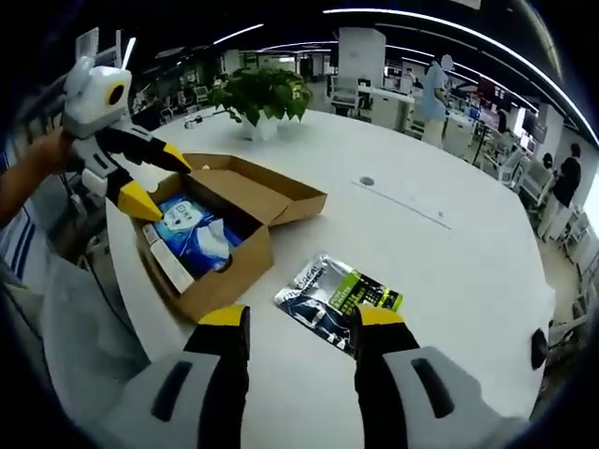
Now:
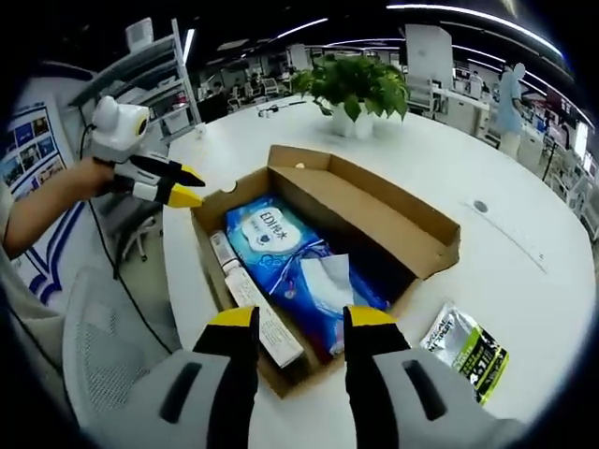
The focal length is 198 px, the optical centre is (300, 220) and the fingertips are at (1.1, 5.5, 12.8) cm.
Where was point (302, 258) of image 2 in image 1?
[199, 228]
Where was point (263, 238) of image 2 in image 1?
[177, 222]
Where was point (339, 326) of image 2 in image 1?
[217, 264]
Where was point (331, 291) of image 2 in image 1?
[214, 244]
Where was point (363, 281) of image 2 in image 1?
[235, 235]
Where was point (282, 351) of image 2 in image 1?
[182, 284]
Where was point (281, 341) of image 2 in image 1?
[182, 278]
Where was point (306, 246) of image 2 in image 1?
[202, 221]
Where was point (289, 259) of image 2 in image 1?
[191, 231]
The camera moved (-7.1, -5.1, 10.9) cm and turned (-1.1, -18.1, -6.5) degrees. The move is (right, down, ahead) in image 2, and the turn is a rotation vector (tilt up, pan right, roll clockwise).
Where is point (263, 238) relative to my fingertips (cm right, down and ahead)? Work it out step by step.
In image 1: (177, 222)
Lens distortion: too large to triangulate
Estimated depth ~ 27.8 cm
Right of the camera = (x - centre x) * depth / focal length = (263 - 300) * 27.8 / 198 = -5.2 cm
Down from the camera = (y - centre y) * depth / focal length = (238 - 220) * 27.8 / 198 = 2.5 cm
Offset = (right, down, depth) - fingertips = (-5.2, 2.5, 27.8) - (1.1, 5.5, 12.8) = (-6.3, -3.0, 15.0) cm
Between the fingers? no
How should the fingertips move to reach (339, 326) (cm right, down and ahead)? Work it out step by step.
In image 1: (217, 264)
Lens distortion: too large to triangulate
Estimated depth ~ 16.0 cm
Right of the camera ~ 3.6 cm
Down from the camera ~ 9.8 cm
Offset = (right, down, depth) - fingertips = (3.6, 9.8, 16.0) - (1.1, 5.5, 12.8) = (2.5, 4.3, 3.2) cm
Between the fingers? no
